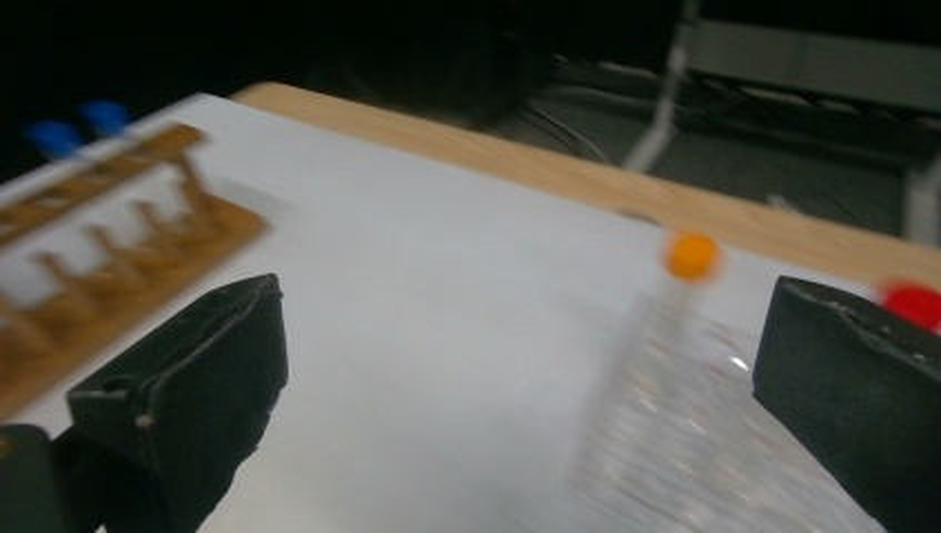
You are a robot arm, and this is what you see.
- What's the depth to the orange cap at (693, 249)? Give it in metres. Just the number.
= 0.192
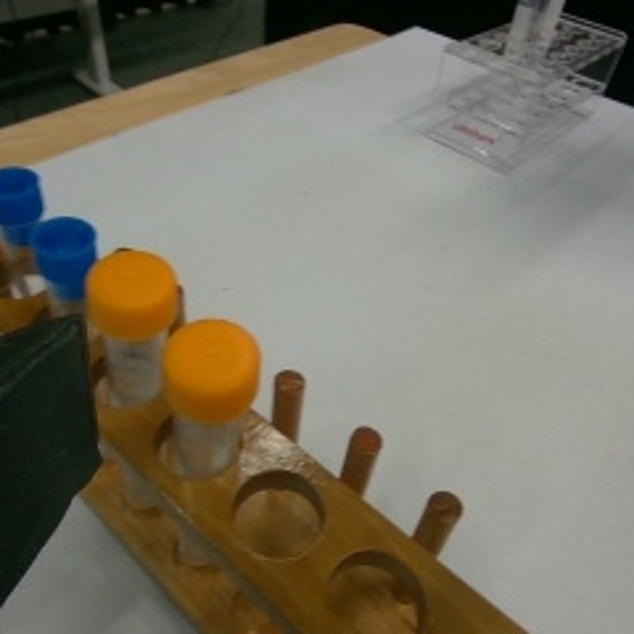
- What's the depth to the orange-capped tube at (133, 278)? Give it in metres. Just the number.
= 0.136
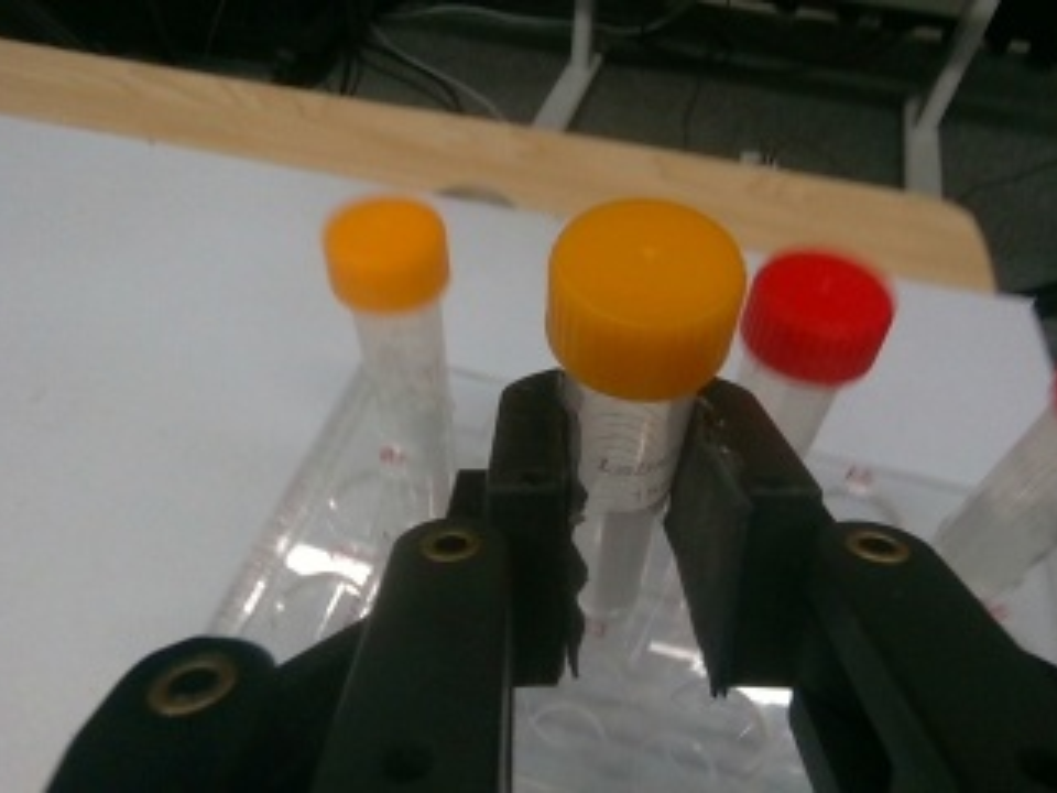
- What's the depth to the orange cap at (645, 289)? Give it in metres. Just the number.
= 0.060
